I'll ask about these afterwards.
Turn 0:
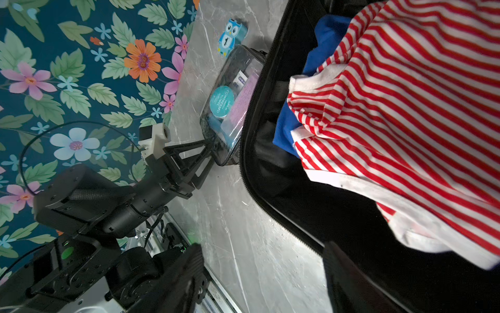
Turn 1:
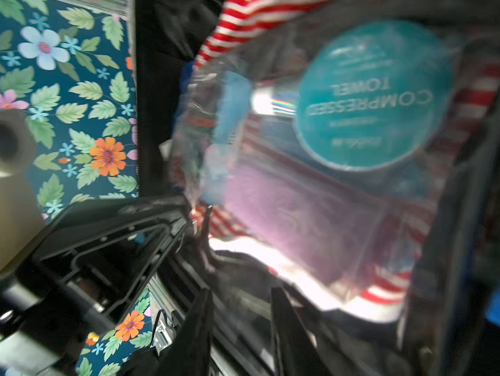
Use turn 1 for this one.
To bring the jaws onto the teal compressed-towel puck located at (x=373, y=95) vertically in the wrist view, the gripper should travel seven centimetres up.
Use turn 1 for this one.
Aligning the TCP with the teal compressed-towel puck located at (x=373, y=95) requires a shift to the right.
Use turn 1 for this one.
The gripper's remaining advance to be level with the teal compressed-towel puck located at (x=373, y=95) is three centimetres.
